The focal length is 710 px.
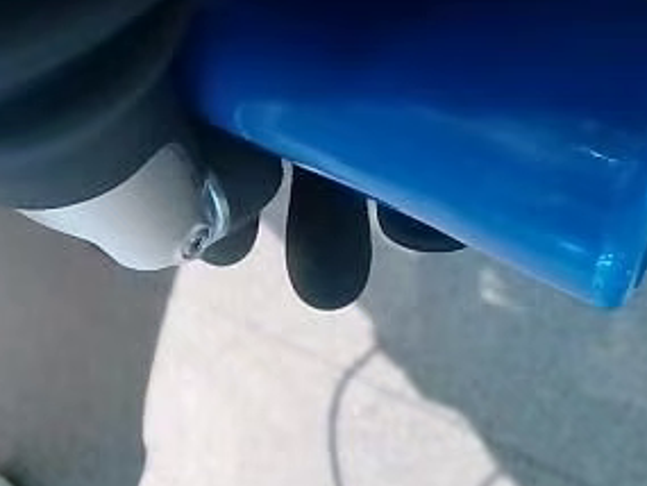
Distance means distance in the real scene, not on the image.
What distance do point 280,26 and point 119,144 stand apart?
27mm

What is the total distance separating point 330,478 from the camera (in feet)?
1.434

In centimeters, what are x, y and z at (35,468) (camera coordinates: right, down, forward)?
(-20.5, 16.1, 52.6)

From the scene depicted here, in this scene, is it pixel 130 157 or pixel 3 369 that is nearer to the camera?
pixel 130 157

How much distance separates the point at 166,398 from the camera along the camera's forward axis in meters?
0.477

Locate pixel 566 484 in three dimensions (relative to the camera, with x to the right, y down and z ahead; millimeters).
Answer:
(131, 131, 387)

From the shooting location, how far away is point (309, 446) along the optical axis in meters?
0.442

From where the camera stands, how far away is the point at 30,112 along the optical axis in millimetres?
63

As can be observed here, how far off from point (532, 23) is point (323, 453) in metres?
0.390

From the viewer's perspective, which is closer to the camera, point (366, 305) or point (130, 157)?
point (130, 157)

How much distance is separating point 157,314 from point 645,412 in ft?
0.976

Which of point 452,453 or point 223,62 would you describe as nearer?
point 223,62

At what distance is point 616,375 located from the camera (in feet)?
1.233

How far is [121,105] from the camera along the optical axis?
6.8 cm

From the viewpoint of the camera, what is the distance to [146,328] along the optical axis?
0.478 m

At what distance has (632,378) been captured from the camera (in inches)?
14.68

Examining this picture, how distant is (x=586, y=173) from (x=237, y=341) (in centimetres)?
39.6

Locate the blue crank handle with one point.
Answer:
(459, 103)
